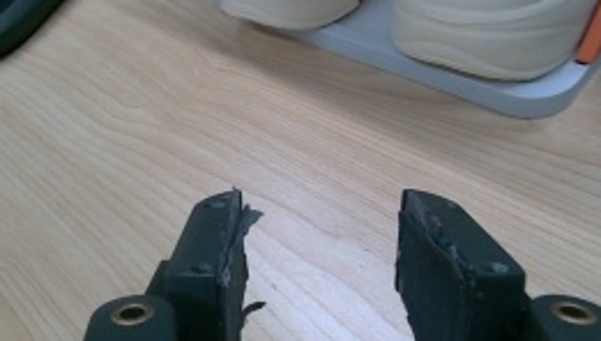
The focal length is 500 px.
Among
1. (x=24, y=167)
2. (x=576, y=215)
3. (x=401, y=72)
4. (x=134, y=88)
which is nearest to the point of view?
(x=576, y=215)

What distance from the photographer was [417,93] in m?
0.257

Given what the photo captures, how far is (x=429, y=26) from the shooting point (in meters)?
0.219

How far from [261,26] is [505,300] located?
0.276 meters

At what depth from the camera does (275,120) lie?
0.872 feet

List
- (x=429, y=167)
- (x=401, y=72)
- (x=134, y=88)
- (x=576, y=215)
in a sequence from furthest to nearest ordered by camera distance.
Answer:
(x=134, y=88), (x=401, y=72), (x=429, y=167), (x=576, y=215)

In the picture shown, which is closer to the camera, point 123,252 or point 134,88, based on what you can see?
point 123,252

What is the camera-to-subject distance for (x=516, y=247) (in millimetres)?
194

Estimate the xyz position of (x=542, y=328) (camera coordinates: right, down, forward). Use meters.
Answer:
(0.032, 0.021, 0.066)

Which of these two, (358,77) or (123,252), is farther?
(358,77)

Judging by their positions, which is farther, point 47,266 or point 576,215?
point 47,266

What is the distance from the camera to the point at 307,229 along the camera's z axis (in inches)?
8.63

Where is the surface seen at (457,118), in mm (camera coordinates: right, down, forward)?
(74, -24, 241)

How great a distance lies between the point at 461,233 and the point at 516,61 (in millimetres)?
156

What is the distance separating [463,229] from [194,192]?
0.588ft

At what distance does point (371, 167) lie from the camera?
0.233m

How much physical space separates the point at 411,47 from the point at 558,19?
0.197 ft

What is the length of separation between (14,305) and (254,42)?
19.7 centimetres

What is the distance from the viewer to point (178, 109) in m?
0.289

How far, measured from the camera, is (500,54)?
213 mm

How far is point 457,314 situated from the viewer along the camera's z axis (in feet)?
0.249

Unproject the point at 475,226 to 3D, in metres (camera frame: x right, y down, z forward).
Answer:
(0.030, 0.010, 0.088)

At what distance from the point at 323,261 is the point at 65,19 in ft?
0.992
